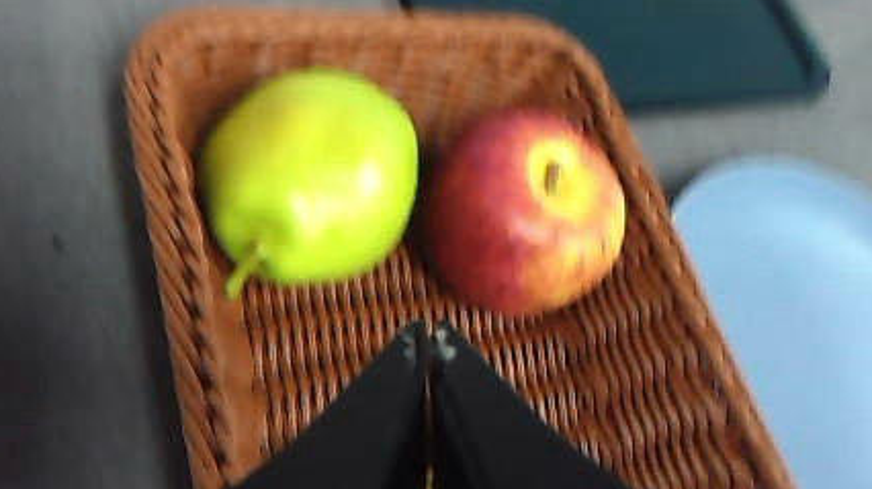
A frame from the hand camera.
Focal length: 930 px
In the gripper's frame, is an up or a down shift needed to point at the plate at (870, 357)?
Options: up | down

down

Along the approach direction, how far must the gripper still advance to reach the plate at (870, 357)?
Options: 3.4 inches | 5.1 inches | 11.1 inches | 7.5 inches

11.1 inches

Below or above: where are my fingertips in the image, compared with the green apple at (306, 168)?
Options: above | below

below

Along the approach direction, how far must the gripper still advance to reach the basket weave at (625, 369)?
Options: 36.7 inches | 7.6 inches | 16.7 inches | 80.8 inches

7.6 inches

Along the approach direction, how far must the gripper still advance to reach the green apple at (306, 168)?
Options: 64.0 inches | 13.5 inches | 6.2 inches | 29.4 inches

6.2 inches

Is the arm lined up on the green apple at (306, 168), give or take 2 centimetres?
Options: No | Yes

No

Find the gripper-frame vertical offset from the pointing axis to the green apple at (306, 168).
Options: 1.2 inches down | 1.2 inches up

1.2 inches down

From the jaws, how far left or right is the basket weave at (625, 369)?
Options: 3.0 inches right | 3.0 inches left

3.0 inches right

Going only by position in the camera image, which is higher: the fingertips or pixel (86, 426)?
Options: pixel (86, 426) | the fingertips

the fingertips

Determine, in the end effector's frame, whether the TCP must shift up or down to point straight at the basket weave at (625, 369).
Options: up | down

down

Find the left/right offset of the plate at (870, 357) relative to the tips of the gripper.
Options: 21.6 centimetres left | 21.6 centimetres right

21.6 centimetres right

